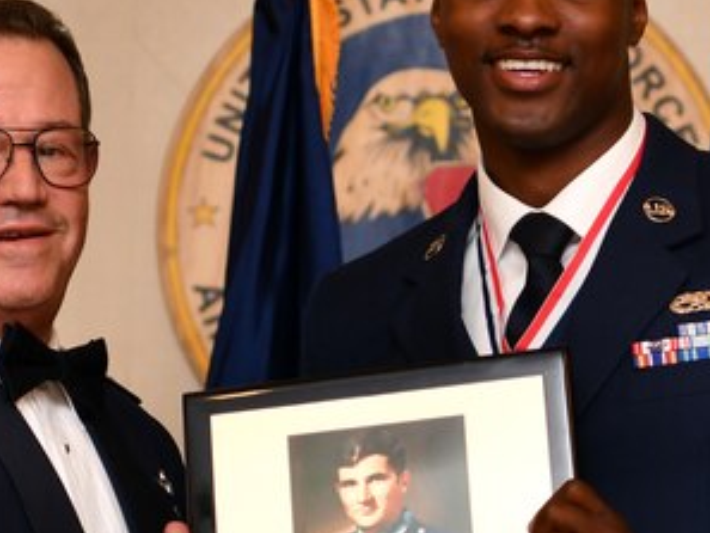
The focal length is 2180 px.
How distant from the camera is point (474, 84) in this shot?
2.72m

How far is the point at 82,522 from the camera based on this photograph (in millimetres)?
2609

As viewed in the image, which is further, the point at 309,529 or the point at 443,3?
the point at 443,3

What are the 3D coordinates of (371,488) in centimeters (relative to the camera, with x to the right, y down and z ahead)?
(2, 24, 236)

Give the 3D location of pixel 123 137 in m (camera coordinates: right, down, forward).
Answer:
(-0.56, -0.32, 5.44)

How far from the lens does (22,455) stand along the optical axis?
2558 millimetres

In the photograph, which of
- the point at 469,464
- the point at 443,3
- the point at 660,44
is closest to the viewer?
the point at 469,464

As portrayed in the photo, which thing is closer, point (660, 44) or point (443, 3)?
point (443, 3)

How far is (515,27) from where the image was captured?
8.78 feet

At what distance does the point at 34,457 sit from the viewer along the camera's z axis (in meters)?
2.56

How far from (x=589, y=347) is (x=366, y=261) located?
53cm

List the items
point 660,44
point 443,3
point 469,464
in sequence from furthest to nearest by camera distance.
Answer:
point 660,44
point 443,3
point 469,464

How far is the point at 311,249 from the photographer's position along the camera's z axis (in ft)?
15.6

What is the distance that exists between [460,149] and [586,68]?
2702mm

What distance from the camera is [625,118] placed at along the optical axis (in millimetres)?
2756

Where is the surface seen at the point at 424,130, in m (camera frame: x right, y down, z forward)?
(0.17, -0.34, 5.41)

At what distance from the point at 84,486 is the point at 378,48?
292 cm

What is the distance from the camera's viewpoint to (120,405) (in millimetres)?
2977

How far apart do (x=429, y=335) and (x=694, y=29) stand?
299cm

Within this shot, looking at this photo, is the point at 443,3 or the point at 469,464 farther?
the point at 443,3

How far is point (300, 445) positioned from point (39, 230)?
516 millimetres

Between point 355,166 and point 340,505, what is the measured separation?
3.09m

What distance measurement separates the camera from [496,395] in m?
2.33
